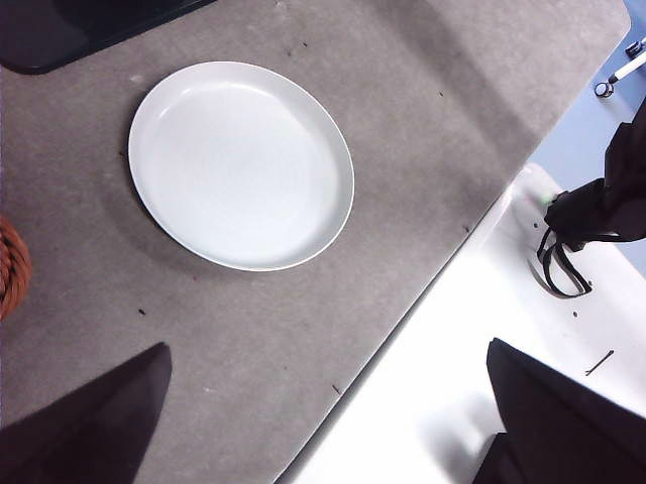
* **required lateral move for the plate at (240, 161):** left
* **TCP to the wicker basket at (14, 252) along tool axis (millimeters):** 129
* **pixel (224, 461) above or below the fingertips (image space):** below
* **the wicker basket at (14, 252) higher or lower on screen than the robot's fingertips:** higher
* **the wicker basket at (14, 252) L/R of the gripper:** left
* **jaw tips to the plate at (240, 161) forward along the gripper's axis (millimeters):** 285
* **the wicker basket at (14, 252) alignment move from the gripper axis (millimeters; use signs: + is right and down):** (-174, 22)
